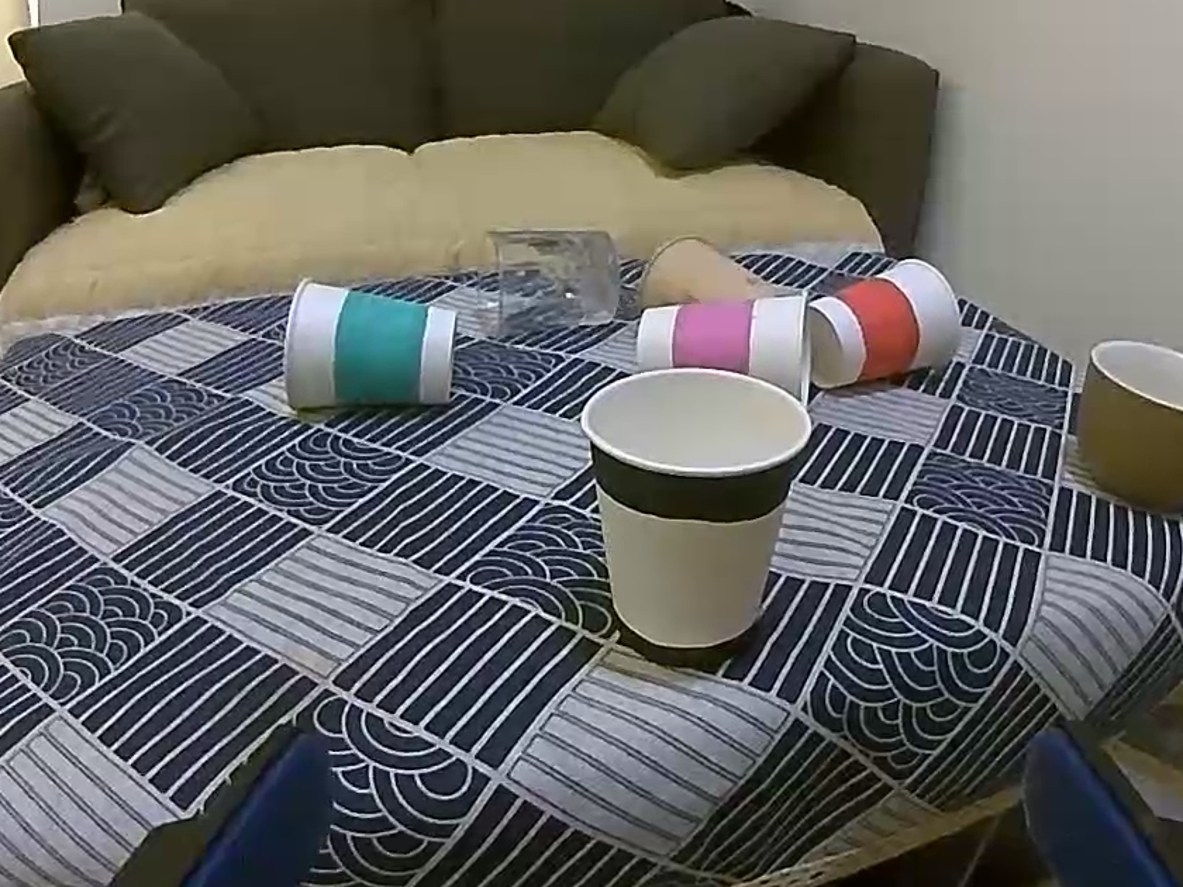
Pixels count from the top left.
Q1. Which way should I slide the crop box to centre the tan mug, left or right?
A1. right

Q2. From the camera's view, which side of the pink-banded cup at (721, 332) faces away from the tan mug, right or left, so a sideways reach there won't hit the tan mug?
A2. left

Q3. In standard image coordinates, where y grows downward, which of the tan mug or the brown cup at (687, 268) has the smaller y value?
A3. the brown cup

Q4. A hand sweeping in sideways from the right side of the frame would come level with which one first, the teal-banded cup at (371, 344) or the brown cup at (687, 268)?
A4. the brown cup

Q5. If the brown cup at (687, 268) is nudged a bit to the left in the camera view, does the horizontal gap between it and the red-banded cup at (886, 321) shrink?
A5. no

